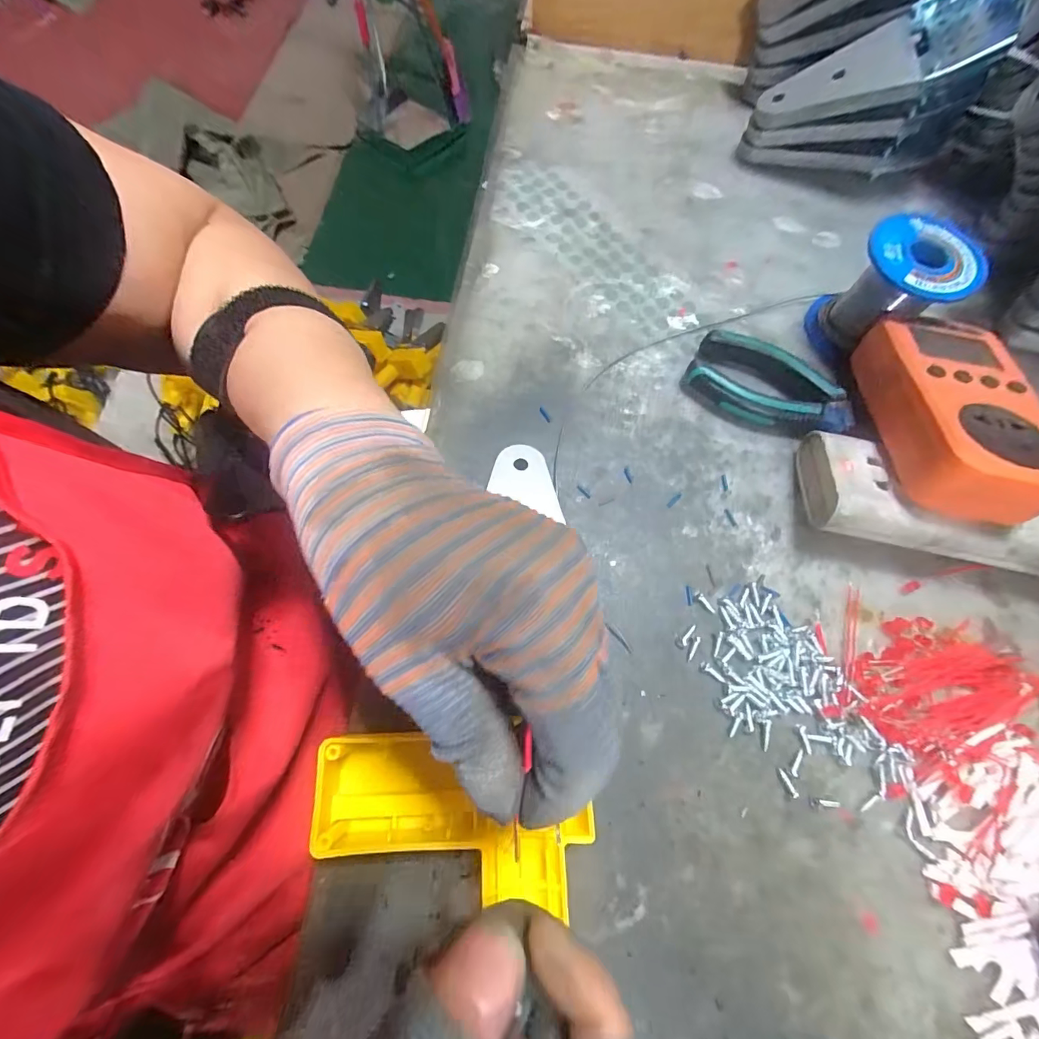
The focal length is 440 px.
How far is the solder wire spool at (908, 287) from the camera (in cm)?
28.5
